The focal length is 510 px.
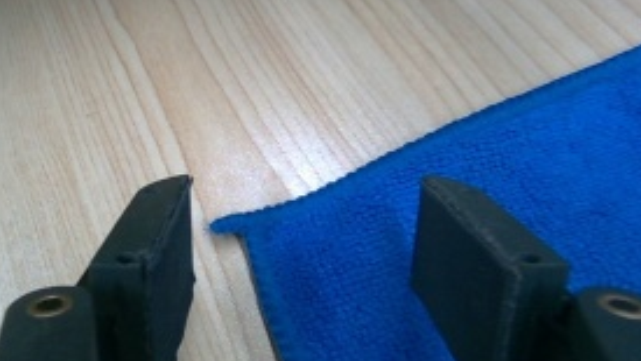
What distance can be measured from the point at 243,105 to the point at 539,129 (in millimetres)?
81

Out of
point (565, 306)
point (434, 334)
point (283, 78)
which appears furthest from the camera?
point (283, 78)

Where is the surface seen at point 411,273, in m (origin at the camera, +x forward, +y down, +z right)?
(0.101, 0.018, 0.017)

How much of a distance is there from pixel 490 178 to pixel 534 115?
24mm

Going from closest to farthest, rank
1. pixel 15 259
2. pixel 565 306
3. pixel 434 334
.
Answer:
pixel 565 306 < pixel 434 334 < pixel 15 259

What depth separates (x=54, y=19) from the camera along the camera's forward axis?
6.16 inches

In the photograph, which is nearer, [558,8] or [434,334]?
[434,334]

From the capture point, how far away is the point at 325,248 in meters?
0.12

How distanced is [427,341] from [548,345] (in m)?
0.03

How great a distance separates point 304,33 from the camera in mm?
157

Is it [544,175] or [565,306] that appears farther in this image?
[544,175]

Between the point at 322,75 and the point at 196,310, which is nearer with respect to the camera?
the point at 196,310

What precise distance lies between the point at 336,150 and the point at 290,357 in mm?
56

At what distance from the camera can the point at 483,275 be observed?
0.08 meters

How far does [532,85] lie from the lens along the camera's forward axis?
152mm

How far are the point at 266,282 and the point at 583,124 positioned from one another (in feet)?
0.32

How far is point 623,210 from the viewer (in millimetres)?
135

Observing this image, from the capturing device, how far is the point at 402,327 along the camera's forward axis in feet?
0.32

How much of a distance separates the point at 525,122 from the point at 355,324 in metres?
0.08

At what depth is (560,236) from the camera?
0.13 m

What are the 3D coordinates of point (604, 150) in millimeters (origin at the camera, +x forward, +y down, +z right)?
(142, -8, 74)

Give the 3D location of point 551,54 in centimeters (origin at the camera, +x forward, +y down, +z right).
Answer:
(15.7, -3.7, 6.7)

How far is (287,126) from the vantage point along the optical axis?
0.14 m
